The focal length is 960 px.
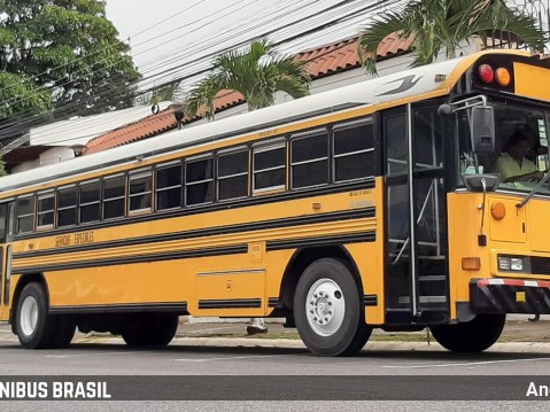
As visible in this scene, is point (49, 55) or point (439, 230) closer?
point (439, 230)

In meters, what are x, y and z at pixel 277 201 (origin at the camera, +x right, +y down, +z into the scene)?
(0.03, -0.06, 11.69)

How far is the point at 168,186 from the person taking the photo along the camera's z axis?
534 inches

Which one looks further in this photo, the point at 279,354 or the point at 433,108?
the point at 279,354

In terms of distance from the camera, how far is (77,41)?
1868 inches

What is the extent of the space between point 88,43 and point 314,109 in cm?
3850

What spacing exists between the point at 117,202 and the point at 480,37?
659 cm

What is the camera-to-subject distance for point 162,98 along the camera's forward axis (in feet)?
76.0

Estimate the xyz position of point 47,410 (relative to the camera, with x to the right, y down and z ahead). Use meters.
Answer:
(-1.56, 1.40, 6.63)

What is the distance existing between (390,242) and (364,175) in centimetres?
88

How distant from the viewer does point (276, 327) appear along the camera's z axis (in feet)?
64.2

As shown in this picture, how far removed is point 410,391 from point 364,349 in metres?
6.30

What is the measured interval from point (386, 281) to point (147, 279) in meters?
4.61

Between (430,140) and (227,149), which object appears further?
(227,149)

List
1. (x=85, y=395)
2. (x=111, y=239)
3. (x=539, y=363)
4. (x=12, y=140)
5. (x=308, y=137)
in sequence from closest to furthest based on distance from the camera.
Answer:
(x=85, y=395), (x=539, y=363), (x=308, y=137), (x=111, y=239), (x=12, y=140)

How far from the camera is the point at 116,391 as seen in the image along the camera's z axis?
7573 millimetres

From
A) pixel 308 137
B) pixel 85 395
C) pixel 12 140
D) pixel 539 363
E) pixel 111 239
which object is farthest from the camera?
pixel 12 140

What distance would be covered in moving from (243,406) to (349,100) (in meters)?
5.34

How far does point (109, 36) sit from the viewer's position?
161 ft

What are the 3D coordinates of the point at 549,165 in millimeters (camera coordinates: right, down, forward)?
(2986, -437, 10375)

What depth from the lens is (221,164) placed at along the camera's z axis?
41.5 ft

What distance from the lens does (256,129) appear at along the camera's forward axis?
1217 cm

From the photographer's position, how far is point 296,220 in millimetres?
11396
